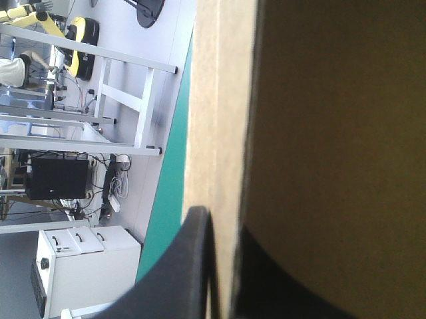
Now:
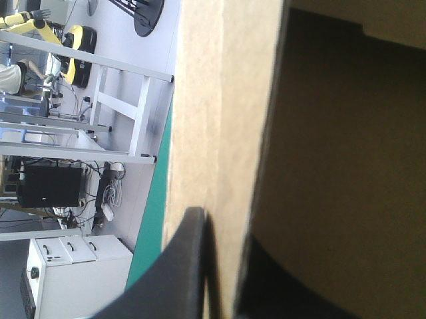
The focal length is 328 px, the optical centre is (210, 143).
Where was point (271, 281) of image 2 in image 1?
on the gripper
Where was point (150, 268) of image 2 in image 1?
on the gripper
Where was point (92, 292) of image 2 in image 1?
[101, 281]
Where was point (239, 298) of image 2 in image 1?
on the gripper
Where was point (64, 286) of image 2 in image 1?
[73, 276]
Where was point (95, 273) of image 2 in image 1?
[104, 263]
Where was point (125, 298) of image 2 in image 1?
on the gripper
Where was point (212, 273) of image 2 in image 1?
on the gripper
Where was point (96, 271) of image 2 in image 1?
[104, 261]
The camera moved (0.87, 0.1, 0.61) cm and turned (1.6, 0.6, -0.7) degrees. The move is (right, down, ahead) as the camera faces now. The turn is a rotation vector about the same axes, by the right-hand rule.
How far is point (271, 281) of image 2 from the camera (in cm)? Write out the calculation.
Match in image 1: it moves with the camera, so can't triangulate
Estimated depth ≈ 7.1 cm
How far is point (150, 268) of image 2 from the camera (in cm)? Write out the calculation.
Match in image 1: it moves with the camera, so can't triangulate
Estimated depth ≈ 7.8 cm
